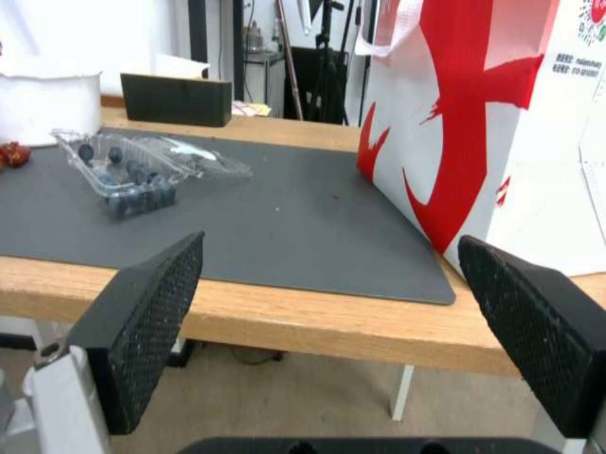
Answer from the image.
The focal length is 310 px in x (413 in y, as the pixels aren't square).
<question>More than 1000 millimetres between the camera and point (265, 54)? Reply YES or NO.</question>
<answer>YES</answer>
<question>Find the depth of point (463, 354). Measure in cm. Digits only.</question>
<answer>23.3</answer>
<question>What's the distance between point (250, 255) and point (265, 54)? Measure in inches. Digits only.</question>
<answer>69.1</answer>
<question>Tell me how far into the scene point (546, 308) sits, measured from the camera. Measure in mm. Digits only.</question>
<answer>79</answer>
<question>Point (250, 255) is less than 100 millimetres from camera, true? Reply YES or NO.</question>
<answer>NO</answer>
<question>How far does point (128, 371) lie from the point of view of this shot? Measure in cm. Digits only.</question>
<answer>7.5</answer>
